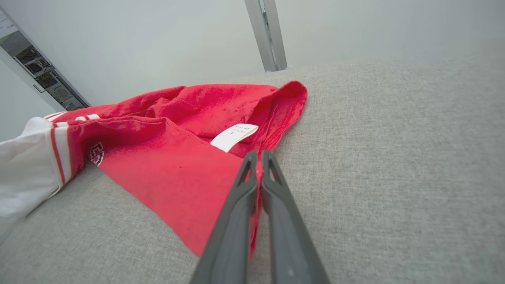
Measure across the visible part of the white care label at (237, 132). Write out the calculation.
True span ≈ 3.4 cm
Opposite edges: (217, 147), (249, 124)
Span in pixels = √((249 − 217)² + (147 − 124)²) = 39 px
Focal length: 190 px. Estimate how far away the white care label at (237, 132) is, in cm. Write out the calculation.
Depth = focal length × true span / span in pixels = 190 × 3.4 / 39 = 16.6 cm
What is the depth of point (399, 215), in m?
0.111
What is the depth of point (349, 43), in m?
0.531
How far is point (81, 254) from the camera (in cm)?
16.3
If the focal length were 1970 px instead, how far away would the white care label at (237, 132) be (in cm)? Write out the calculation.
Depth = focal length × true span / span in pixels = 1970 × 3.4 / 39 = 171.7 cm
